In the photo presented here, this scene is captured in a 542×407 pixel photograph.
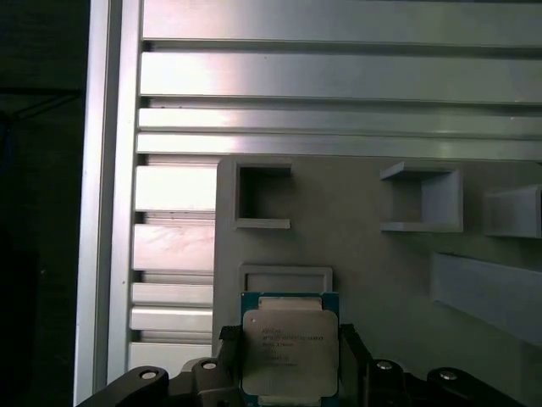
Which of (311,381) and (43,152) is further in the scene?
(43,152)

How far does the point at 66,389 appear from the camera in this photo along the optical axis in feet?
3.460

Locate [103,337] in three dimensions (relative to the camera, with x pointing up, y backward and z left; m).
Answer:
(-0.089, -0.227, 0.113)

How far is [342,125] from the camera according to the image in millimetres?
231

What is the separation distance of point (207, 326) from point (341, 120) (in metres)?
0.167

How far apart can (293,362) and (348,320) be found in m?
0.081

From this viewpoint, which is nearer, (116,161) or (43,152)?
(116,161)

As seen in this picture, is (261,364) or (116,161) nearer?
(261,364)

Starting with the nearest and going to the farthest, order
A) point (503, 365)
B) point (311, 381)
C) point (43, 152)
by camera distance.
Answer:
point (311, 381) → point (503, 365) → point (43, 152)

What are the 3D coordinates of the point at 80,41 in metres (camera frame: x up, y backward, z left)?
(0.556, -1.115, 0.635)

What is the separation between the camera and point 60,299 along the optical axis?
1.067m

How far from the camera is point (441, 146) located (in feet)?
0.751

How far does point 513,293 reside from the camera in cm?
14.6

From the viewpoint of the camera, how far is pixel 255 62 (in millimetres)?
233

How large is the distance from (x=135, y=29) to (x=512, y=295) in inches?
10.80

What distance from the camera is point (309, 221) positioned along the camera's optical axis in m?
0.221

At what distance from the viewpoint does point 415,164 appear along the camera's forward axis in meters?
0.183

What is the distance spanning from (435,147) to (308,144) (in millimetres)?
87

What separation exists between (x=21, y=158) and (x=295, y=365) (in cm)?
128.3

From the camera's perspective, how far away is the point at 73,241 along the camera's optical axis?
1.081m

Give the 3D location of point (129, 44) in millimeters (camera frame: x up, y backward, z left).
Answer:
(114, -234, 98)

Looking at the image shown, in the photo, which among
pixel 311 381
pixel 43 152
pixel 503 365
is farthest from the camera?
pixel 43 152
